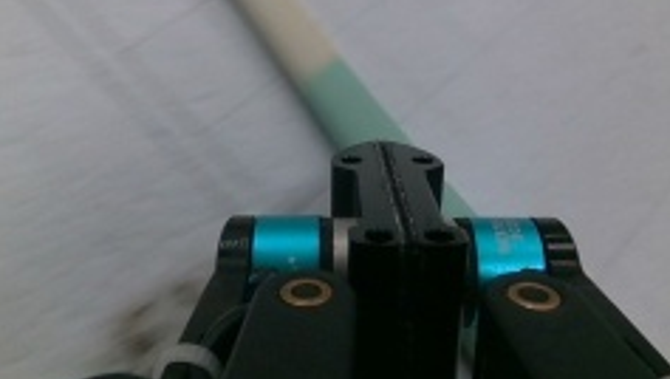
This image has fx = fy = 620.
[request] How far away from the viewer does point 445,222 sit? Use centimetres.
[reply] 7.9 cm
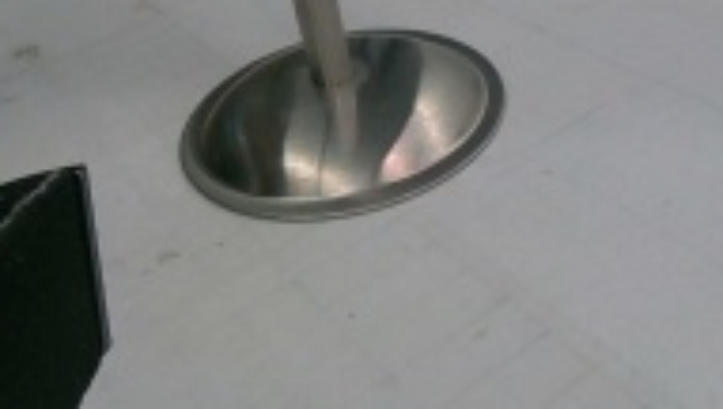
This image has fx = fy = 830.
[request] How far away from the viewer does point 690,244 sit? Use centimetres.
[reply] 27.2 cm
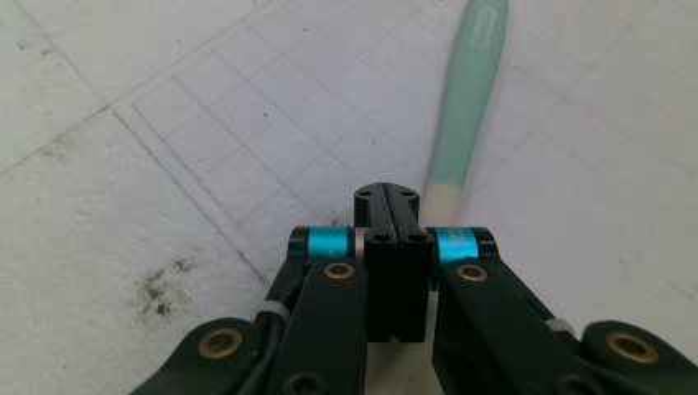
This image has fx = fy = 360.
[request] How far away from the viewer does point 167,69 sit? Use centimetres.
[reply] 14.7 cm
